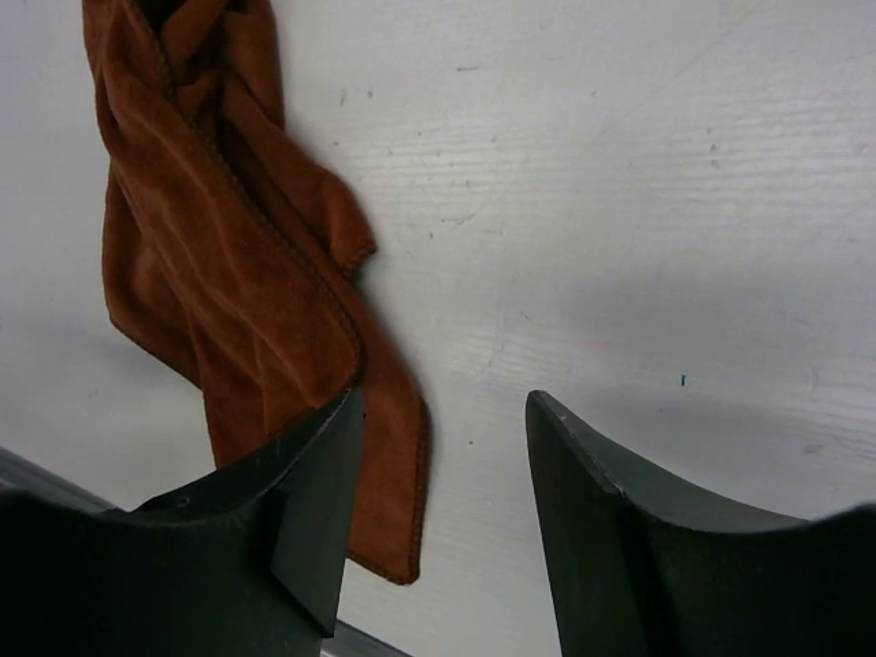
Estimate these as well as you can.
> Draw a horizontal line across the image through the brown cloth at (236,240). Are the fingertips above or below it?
below
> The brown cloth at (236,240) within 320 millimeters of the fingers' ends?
yep
